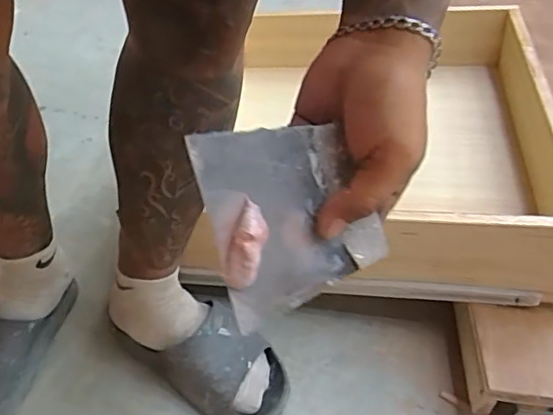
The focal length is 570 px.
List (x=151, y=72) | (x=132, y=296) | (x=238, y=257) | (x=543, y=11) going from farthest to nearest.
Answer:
(x=543, y=11) → (x=132, y=296) → (x=151, y=72) → (x=238, y=257)

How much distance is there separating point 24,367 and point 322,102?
0.529 meters

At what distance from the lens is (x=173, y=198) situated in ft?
1.939

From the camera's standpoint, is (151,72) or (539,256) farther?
(539,256)

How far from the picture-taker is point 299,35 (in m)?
1.411

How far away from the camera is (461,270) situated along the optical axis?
724mm

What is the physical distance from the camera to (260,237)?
30.8 cm

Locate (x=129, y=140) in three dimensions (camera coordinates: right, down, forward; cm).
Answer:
(-14.0, -6.5, 54.2)

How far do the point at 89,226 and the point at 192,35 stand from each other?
544mm

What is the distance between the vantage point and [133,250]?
0.628 meters

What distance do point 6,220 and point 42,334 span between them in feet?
0.625

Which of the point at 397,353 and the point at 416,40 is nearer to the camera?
the point at 416,40

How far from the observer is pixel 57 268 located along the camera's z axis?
2.375 feet

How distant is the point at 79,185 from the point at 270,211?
0.718m

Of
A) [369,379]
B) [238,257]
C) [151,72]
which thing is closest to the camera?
[238,257]

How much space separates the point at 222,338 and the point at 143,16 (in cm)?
38.7

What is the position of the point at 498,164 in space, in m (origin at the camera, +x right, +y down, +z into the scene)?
(0.350, -0.068, 0.918)

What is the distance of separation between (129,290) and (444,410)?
0.408m

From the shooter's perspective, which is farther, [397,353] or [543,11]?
[543,11]

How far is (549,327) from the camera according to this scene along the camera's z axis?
2.274 feet

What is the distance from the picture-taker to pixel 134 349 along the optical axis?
73.3 cm

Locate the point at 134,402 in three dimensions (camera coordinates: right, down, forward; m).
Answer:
(-0.170, 0.233, 0.677)

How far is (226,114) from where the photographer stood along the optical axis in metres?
0.553
